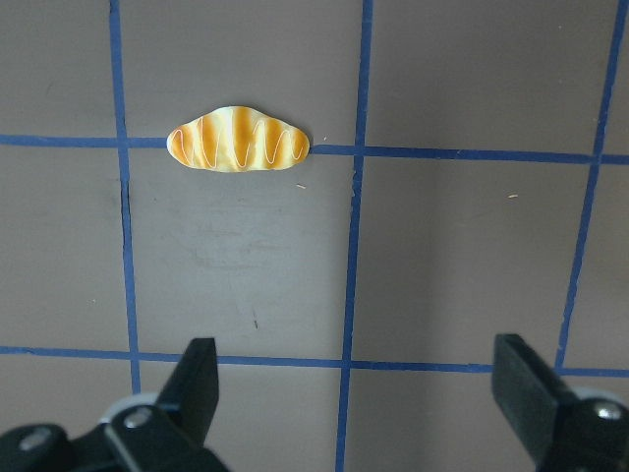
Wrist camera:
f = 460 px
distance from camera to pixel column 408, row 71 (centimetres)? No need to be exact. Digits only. 44
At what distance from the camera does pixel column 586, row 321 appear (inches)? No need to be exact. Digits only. 20
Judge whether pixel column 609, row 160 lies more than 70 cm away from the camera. no
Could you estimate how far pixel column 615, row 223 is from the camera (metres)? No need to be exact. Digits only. 0.47
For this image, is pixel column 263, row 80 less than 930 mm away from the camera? yes
